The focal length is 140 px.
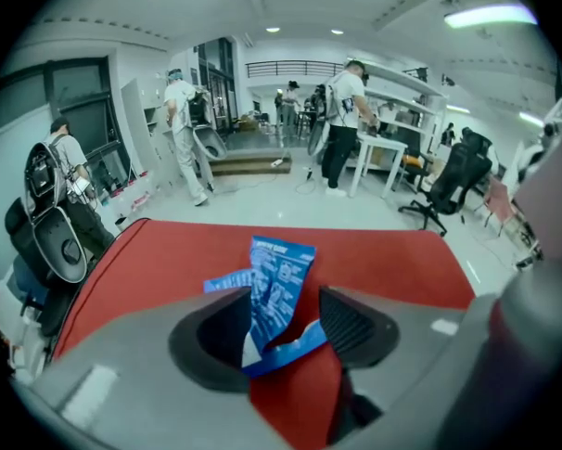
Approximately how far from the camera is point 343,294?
73mm

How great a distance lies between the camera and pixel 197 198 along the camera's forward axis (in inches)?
60.33

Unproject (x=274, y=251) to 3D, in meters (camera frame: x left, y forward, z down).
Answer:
(0.006, 0.132, 0.026)

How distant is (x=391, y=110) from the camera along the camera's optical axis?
1.611m

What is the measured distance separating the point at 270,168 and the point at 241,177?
19.75 inches

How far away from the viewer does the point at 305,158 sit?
2.643 m

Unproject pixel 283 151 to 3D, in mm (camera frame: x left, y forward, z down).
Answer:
(-42, 2514, -1423)

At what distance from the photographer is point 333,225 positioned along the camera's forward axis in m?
1.321

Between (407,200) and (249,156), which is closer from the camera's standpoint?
(407,200)

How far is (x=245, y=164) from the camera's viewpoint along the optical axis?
7.756ft

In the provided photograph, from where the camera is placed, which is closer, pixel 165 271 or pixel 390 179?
pixel 165 271

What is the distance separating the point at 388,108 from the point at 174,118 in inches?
127.15

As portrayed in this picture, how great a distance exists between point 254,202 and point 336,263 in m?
1.571

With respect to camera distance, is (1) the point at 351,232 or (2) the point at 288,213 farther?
(2) the point at 288,213

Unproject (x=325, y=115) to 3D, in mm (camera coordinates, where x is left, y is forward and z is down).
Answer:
(-456, 1181, -1134)

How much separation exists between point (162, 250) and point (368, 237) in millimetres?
291

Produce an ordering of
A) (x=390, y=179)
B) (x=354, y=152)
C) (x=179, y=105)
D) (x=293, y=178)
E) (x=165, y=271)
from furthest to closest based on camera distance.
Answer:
(x=354, y=152), (x=293, y=178), (x=390, y=179), (x=179, y=105), (x=165, y=271)

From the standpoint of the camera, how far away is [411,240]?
0.162 metres

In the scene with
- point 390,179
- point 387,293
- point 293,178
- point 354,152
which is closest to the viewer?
point 387,293

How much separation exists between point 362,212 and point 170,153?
9.427 ft

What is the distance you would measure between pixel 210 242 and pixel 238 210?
143.7 centimetres

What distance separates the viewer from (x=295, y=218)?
1.417 metres

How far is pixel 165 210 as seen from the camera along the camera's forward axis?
5.204 feet
